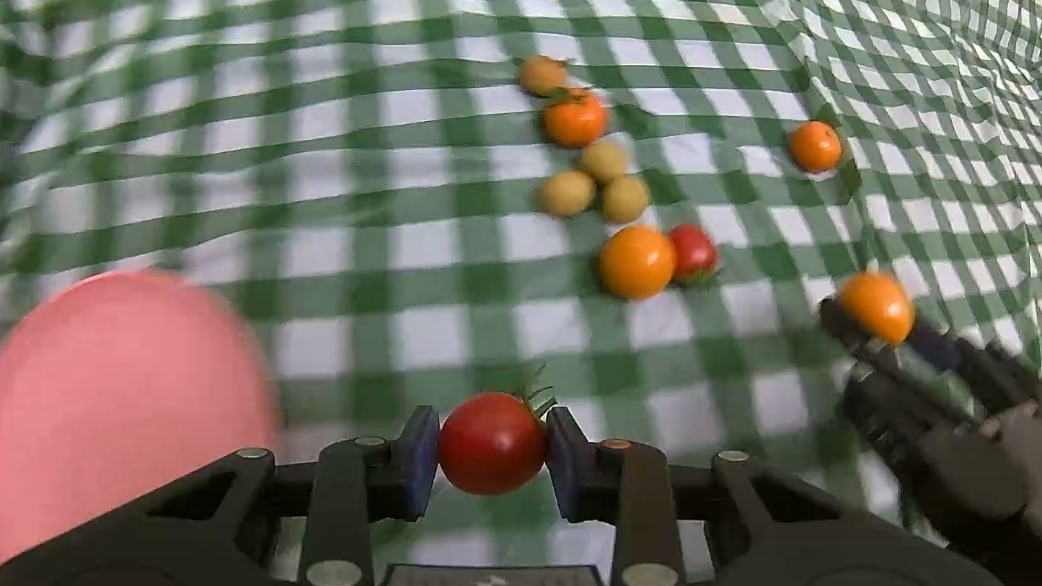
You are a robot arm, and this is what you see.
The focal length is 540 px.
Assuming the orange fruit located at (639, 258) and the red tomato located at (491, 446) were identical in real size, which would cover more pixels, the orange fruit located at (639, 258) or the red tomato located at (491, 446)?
the red tomato

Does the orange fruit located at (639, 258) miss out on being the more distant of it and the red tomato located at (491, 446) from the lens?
no

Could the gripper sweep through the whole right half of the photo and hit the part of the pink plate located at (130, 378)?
no

